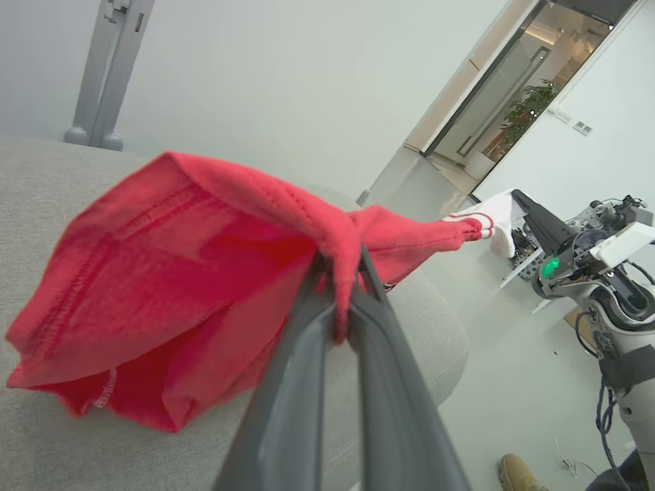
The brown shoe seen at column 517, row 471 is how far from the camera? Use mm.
1049 millimetres

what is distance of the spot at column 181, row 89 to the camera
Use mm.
736 millimetres

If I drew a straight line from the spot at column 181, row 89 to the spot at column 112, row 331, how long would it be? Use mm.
754 millimetres

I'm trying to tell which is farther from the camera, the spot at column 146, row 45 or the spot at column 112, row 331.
the spot at column 146, row 45

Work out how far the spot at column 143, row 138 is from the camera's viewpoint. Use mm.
770 millimetres

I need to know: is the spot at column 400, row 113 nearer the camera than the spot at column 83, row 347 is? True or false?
false

